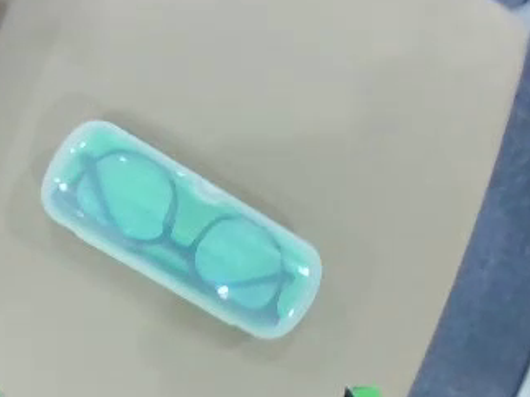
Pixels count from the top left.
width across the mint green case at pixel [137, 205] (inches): 2
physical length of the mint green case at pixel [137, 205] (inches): 6
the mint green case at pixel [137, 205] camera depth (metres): 0.31
